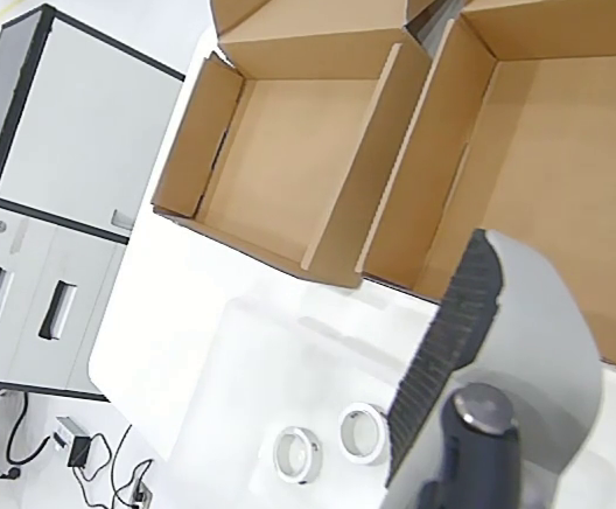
### Compute the depth difference, the point at (146, 485) minus the point at (314, 322).
A) 1.364 metres
B) 0.711 metres
C) 0.370 metres
A)

### What's the distance from my viewpoint to the point at (137, 451)?
A) 3.302 metres
B) 2.013 metres
B)

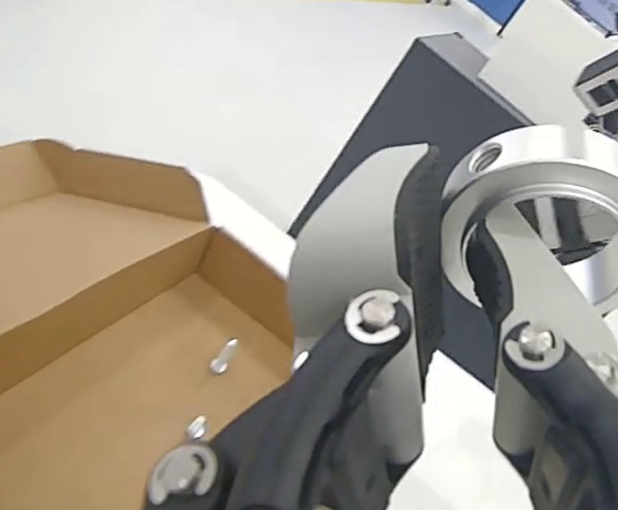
### What's the distance from my viewpoint to the point at (596, 459)?
A) 0.069 metres
B) 0.104 metres
A)

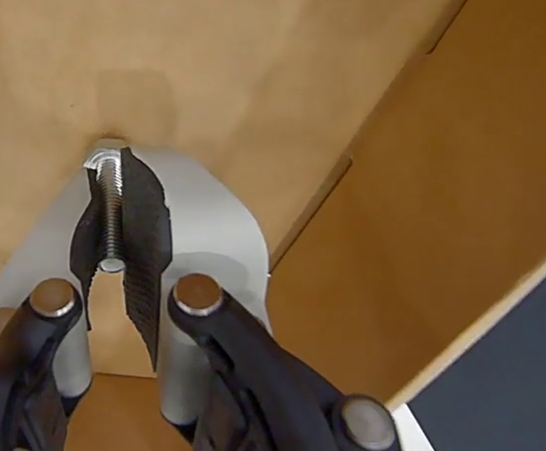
### What's the distance from my viewpoint to the bolt at (107, 215)?
A) 0.602 metres
B) 0.351 metres
C) 0.120 metres
D) 0.205 metres
C)

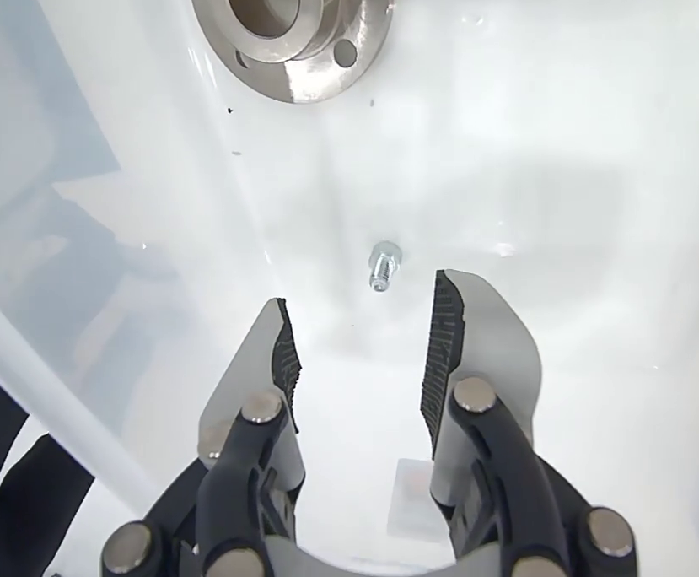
### What's the distance from my viewpoint to the small bolt at (381, 262)?
A) 0.156 metres
B) 0.072 metres
A)

